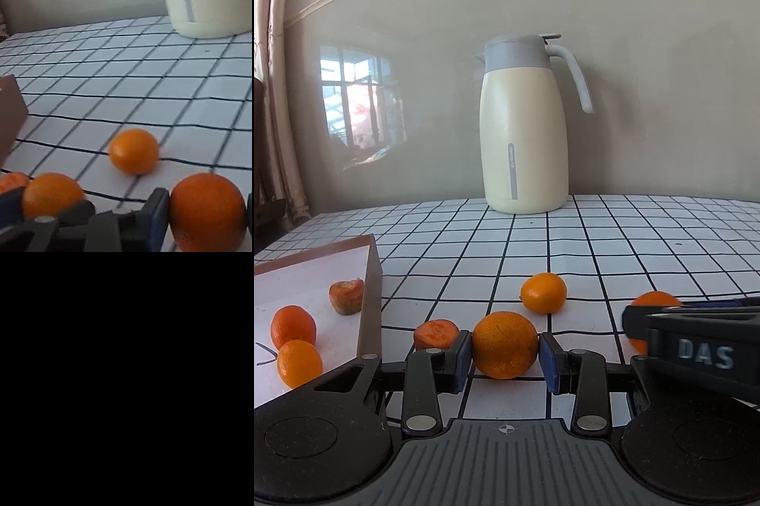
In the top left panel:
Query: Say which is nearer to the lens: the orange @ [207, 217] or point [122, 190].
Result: The orange @ [207, 217] is closest.
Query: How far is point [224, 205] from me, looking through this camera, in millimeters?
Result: Approximately 120 millimeters.
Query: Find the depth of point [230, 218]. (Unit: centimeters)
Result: Looks like 11.9 centimeters.
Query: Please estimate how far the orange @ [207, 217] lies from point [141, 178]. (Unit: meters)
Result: Looks like 0.117 meters.
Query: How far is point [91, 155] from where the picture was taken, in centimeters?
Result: About 27.6 centimeters from the camera.
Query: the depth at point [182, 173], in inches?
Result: Around 8.9 inches.
